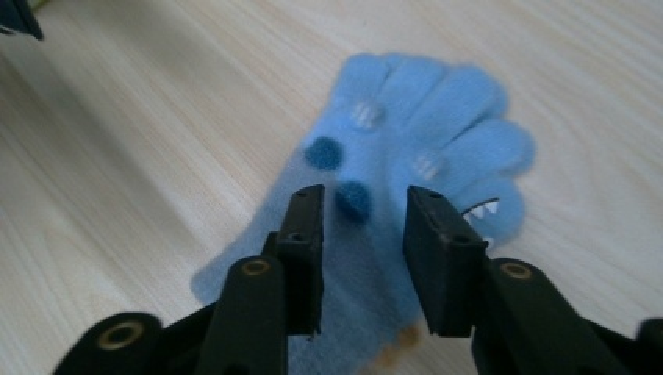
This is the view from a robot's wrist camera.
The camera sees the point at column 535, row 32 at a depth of 5.8 inches.
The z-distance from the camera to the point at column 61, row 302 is 5.8 inches.
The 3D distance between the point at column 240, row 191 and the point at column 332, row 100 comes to 2.2 inches.
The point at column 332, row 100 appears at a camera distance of 5.4 inches.
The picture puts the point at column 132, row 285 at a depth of 5.7 inches.
